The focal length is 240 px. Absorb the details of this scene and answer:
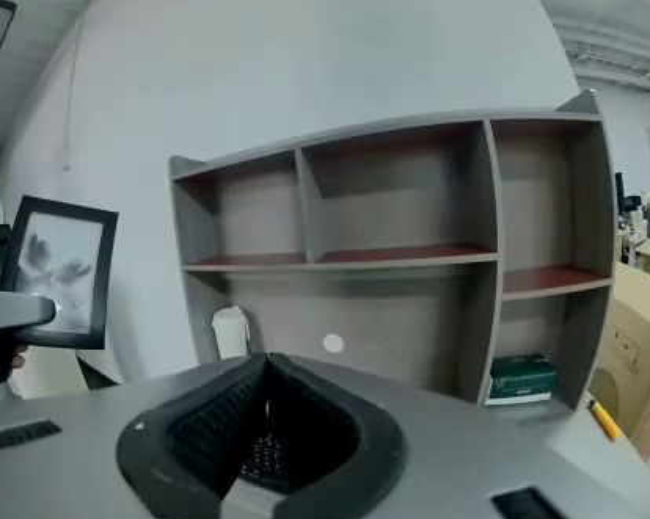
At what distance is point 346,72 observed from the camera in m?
0.452

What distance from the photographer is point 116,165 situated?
0.646 metres

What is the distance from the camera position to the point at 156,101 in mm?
561

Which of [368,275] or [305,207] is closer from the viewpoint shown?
[305,207]

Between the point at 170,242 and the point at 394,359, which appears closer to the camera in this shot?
the point at 394,359

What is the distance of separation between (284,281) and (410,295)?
0.287 metres

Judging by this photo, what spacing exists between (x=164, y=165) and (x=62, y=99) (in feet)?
4.226

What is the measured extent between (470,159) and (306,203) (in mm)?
308

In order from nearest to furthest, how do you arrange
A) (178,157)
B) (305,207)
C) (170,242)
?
(305,207)
(178,157)
(170,242)

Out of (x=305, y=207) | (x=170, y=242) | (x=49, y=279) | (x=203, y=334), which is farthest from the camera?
(x=170, y=242)

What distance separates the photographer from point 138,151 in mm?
609

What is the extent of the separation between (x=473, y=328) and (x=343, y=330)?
278 millimetres

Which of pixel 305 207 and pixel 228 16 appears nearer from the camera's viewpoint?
pixel 305 207

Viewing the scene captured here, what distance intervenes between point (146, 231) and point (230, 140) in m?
0.443

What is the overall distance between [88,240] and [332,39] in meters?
0.639

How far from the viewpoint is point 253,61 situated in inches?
18.99

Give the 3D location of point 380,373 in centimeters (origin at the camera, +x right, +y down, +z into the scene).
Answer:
(14.1, 27.5, 56.4)

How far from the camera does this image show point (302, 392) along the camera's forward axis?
8.6 centimetres

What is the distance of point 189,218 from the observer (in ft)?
1.636

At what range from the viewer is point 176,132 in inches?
22.27

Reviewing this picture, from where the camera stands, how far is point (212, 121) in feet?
1.759

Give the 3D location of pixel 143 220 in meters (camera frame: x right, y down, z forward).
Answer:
(-0.616, -0.127, 0.652)

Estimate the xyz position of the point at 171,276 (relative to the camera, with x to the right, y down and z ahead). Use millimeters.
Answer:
(-487, 66, 661)
